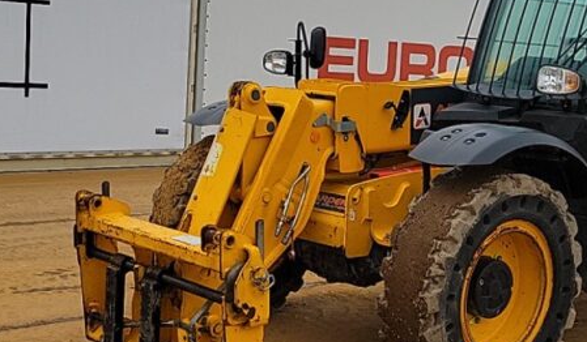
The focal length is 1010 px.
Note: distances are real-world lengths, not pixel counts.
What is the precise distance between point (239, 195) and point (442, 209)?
0.97m

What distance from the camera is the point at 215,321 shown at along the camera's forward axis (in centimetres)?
428

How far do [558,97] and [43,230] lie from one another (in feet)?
16.2

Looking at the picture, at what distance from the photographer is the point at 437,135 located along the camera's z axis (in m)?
4.53

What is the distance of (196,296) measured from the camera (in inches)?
173

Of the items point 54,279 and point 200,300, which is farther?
point 54,279

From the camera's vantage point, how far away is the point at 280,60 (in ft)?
17.0

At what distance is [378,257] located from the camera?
200 inches

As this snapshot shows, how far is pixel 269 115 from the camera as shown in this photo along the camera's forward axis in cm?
472

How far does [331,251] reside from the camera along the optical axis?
5.15m

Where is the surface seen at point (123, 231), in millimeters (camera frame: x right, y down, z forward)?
(-757, 271, 4597)

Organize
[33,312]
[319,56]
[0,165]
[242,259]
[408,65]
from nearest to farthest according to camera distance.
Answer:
[242,259] → [319,56] → [33,312] → [0,165] → [408,65]

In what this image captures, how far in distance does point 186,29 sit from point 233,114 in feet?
26.1

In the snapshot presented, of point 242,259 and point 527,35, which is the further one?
point 527,35

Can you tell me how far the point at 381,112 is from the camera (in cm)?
514

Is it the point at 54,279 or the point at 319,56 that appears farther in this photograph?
the point at 54,279

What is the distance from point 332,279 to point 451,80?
135cm

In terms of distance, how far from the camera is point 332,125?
489 cm

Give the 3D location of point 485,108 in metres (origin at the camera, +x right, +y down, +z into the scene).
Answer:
(0.97, -0.32, 5.08)

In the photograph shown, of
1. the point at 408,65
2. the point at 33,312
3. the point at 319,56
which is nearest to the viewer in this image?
the point at 319,56

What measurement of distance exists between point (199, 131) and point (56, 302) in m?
6.75

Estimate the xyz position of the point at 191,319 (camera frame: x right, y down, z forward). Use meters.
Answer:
(-0.43, 0.63, 4.34)

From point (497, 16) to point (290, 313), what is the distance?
2.12 metres
